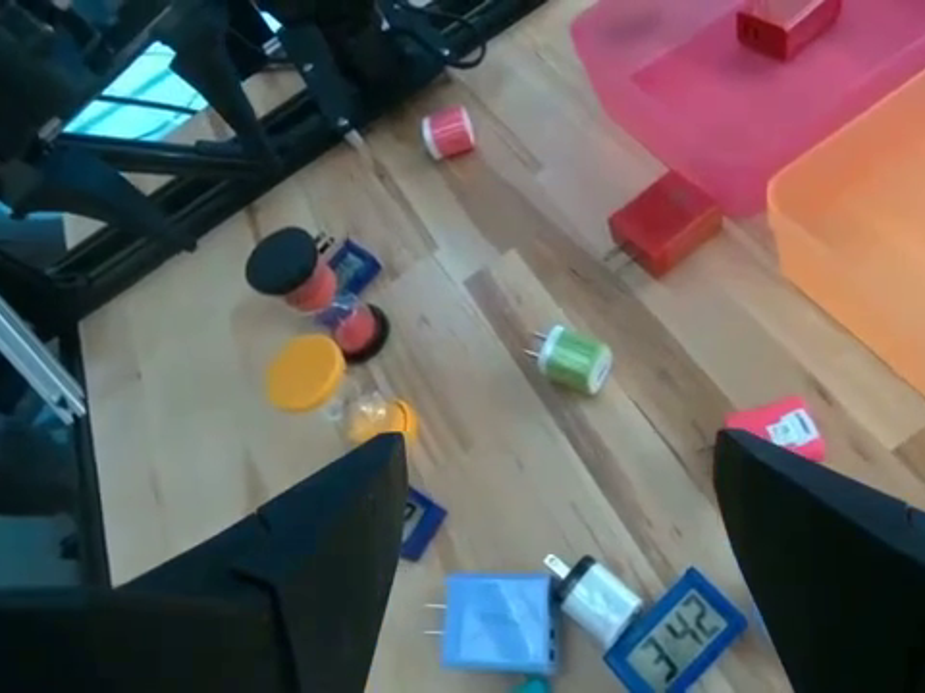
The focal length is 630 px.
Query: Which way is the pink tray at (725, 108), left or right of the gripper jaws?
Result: right
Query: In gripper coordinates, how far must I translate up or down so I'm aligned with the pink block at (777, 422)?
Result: 8.5 cm down
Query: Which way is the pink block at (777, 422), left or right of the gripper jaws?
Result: right
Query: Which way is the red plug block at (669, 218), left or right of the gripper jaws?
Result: right
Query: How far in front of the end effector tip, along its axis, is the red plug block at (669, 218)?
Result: 29.4 cm
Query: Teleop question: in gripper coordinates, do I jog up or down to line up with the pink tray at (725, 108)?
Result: up
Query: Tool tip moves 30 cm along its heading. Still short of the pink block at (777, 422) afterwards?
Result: no
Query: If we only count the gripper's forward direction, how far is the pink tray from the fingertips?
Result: 38.0 cm
